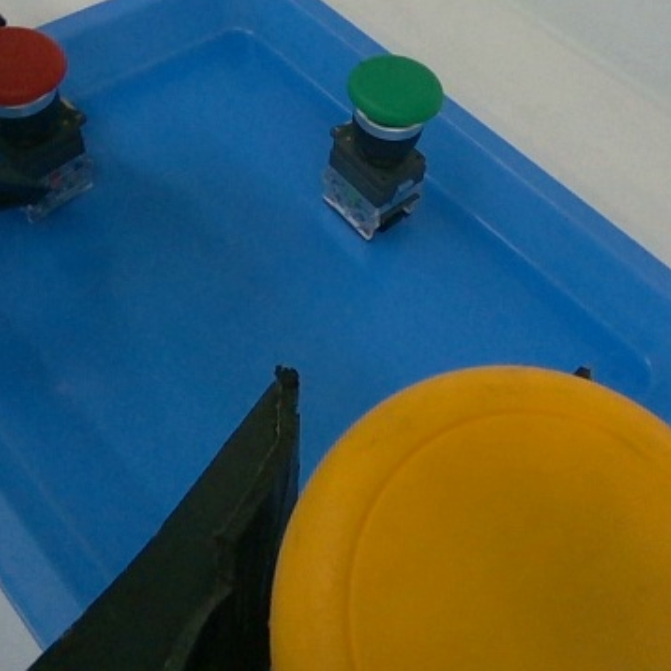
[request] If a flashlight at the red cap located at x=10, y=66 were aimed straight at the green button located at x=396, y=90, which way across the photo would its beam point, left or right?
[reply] right
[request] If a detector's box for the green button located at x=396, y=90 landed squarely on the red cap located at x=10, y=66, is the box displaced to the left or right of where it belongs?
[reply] left
